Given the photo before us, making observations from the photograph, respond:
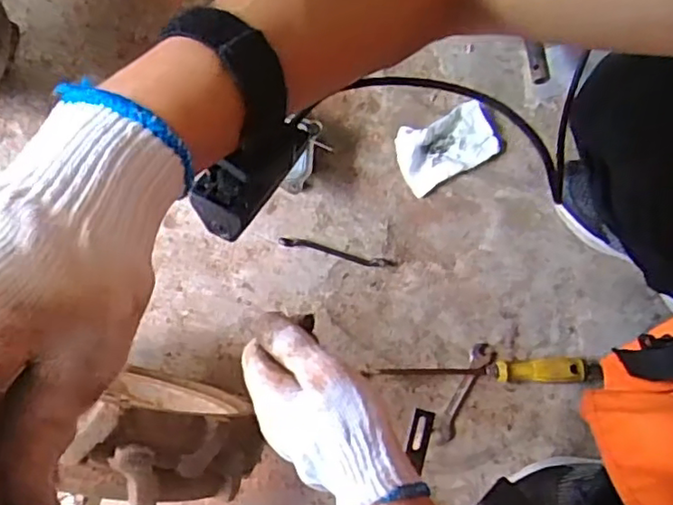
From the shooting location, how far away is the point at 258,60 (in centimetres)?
25.3

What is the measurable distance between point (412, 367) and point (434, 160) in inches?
11.44

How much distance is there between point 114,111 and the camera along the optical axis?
0.23 meters

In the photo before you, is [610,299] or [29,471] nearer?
[29,471]

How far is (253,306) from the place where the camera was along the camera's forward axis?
2.755 ft

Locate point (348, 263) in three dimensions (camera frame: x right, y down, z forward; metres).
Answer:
(0.017, 0.016, 0.849)

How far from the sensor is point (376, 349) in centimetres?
82.5

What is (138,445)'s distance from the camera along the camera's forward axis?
498mm

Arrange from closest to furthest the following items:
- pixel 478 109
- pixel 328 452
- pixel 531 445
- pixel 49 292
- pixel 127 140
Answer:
pixel 49 292, pixel 127 140, pixel 328 452, pixel 531 445, pixel 478 109

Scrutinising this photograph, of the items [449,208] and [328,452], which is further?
[449,208]

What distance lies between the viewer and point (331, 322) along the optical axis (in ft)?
2.73

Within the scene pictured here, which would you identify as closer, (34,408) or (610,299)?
(34,408)

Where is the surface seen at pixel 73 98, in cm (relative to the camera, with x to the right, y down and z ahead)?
(-10.5, -6.1, 24.3)

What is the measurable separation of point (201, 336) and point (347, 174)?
0.31m

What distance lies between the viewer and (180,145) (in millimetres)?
237

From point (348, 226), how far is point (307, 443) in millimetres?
492

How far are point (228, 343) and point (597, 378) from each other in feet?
1.61

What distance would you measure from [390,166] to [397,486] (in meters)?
0.58

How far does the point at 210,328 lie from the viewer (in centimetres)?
83.9

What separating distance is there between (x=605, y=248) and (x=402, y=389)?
1.095 feet

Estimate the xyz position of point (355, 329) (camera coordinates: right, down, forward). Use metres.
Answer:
(0.027, 0.105, 0.831)

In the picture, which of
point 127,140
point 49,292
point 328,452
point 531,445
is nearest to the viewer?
point 49,292

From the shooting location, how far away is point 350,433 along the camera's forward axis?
1.294 ft
